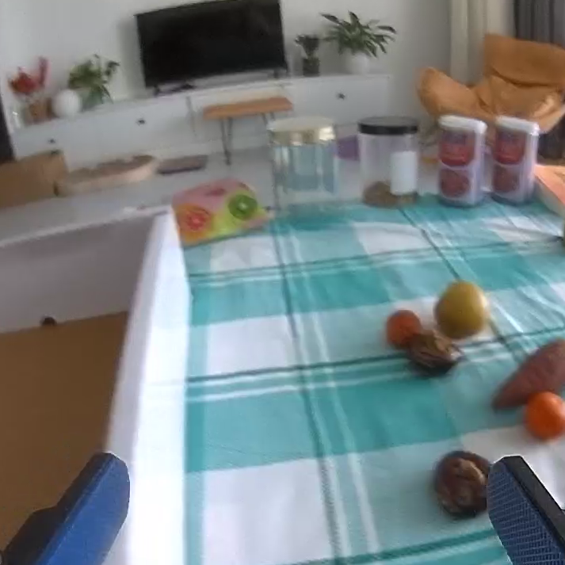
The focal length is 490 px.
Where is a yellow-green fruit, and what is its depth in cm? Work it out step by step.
Position in the image: (462, 306)
Endpoints: (461, 281), (461, 337)
Apparent size = 337 - 281 = 56 px
Actual size ≈ 4.8 cm
Depth = focal length * actual size / apparent size = 490 * 4.8 / 56 = 42.0 cm
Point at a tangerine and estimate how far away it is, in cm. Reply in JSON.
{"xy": [546, 417], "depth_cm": 30.6}
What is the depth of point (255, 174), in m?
2.375
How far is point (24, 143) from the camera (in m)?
2.546
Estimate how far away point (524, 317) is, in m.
0.434
